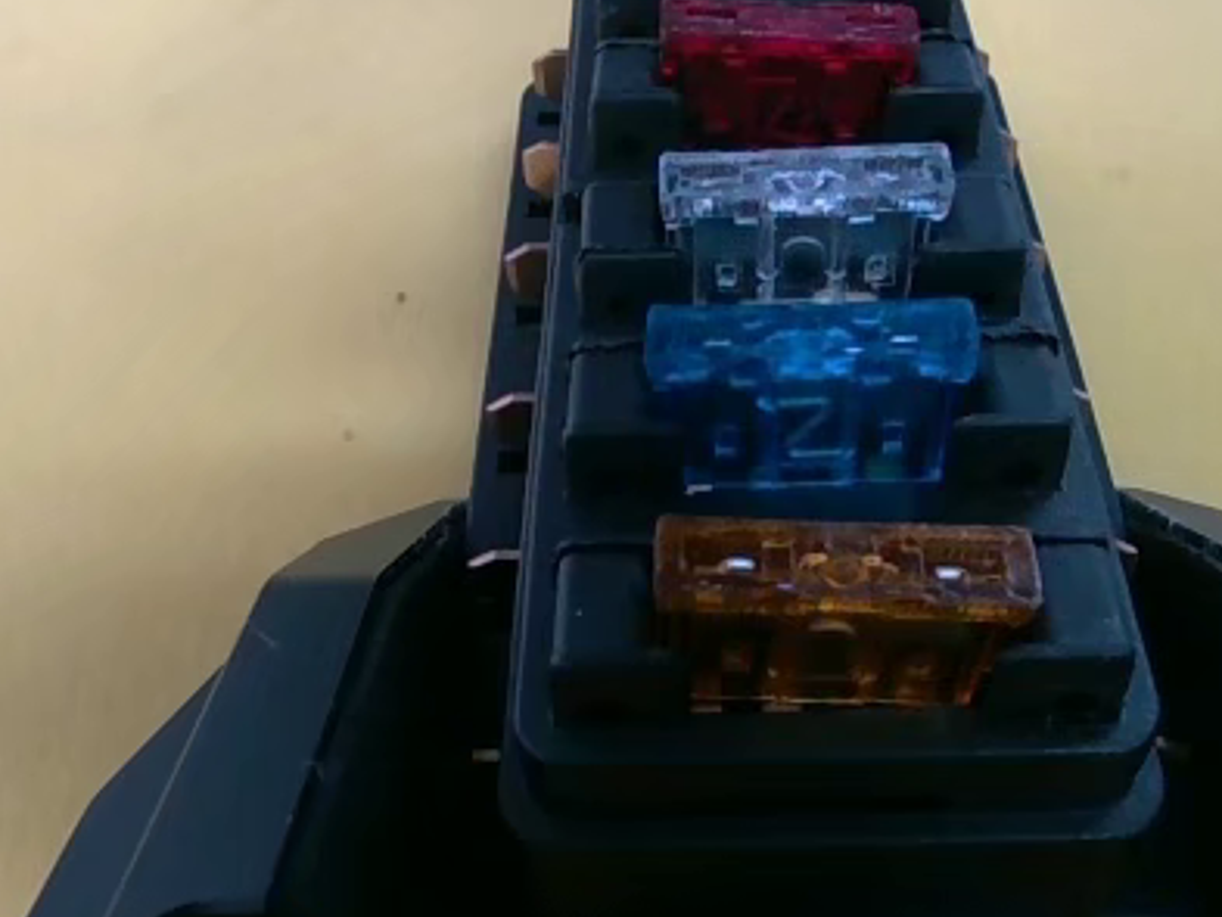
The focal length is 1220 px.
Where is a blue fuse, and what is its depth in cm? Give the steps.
Position in the image: (785, 393)
Endpoints: (658, 398), (960, 389)
Size in pixels = √((960 - 658)² + (398 - 389)²) = 302 px
Actual size ≈ 1.9 cm
Distance from the camera = focal length × actual size / size in pixels = 1220 × 1.9 / 302 = 7.7 cm
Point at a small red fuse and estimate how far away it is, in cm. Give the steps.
Position in the image: (766, 69)
Endpoints: (660, 69), (915, 69)
Size in pixels = 915 - 660 = 255 px
Actual size ≈ 2.2 cm
Distance from the camera = focal length × actual size / size in pixels = 1220 × 2.2 / 255 = 10.5 cm
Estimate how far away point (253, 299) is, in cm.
12.5
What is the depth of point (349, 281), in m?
0.127
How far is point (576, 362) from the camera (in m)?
0.082
